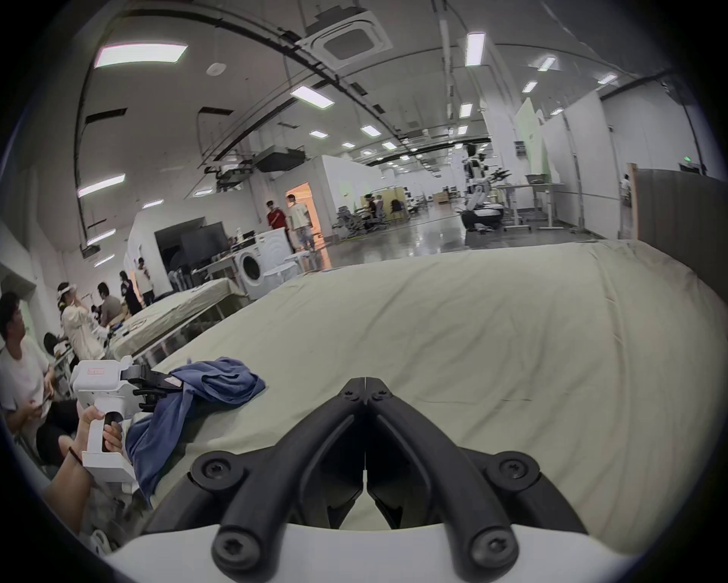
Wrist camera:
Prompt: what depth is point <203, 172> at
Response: 487 cm

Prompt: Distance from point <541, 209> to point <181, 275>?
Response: 910 cm

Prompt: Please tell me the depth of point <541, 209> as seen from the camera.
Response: 344 cm

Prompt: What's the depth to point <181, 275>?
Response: 457 cm

